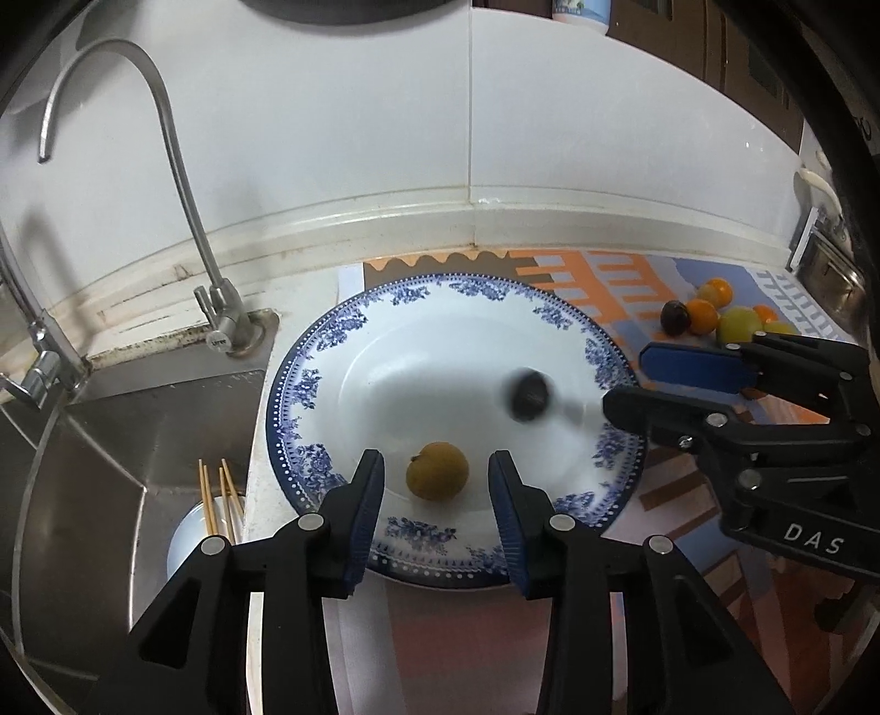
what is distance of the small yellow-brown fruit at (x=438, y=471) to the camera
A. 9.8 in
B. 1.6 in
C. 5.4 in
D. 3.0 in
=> C
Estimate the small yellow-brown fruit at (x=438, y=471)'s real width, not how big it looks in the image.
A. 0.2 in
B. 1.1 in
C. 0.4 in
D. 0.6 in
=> B
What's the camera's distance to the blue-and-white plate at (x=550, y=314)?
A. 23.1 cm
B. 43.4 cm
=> A
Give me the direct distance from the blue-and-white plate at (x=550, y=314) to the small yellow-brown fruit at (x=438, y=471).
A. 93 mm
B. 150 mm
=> B
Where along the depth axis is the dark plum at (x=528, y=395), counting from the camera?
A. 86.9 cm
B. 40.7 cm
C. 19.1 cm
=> C
